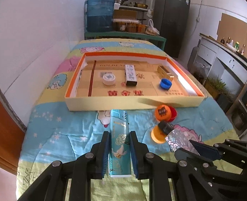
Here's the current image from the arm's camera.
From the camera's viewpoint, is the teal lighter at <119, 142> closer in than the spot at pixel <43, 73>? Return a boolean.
True

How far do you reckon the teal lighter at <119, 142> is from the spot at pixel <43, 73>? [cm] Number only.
26.7

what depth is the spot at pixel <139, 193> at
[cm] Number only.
9.9

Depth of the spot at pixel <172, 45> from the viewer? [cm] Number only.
187.2

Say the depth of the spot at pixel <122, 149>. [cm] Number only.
10.7

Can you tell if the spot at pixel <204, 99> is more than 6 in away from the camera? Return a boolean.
True

